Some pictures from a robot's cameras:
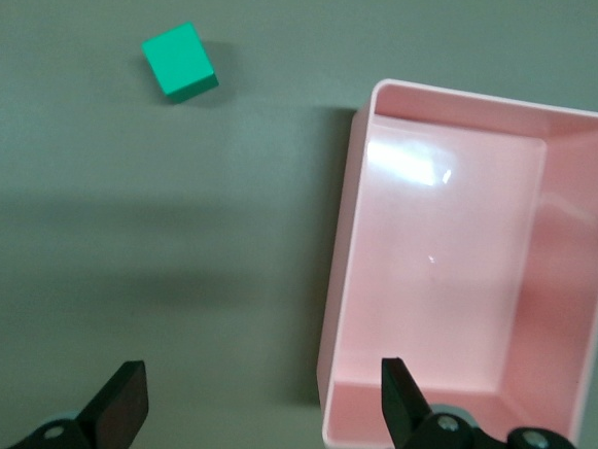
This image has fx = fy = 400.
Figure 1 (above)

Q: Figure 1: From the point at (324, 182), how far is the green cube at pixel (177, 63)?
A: Approx. 0.182 meters.
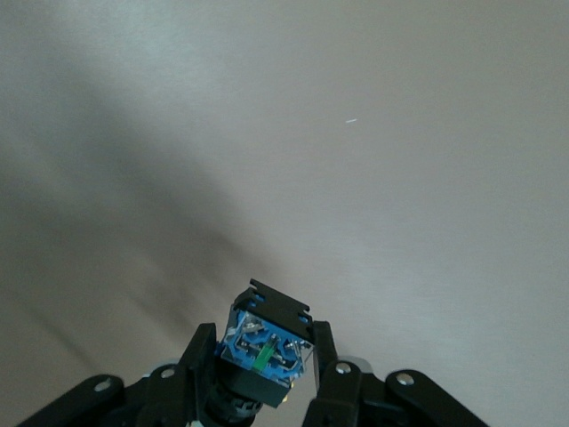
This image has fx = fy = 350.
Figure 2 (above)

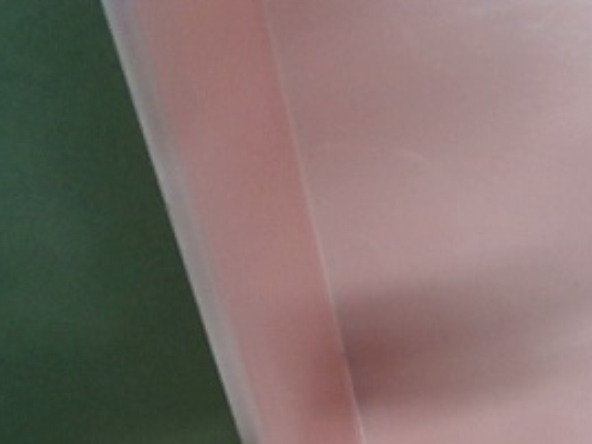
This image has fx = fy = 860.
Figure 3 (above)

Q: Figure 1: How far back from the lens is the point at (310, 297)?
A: Approx. 0.435 meters.
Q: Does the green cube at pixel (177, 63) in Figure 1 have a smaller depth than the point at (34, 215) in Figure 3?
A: No.
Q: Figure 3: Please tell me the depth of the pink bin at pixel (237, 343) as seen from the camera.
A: Approx. 0.140 meters.
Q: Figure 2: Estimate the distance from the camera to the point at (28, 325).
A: Approx. 0.248 meters.
